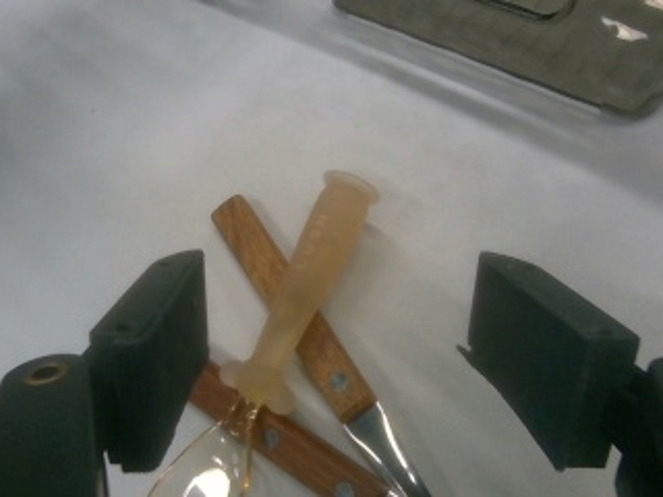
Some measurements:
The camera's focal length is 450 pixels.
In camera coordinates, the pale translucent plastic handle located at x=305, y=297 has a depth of 14 centimetres.
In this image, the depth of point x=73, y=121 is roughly 24 centimetres.
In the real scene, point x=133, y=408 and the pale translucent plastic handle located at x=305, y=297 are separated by 8 centimetres, point to point.
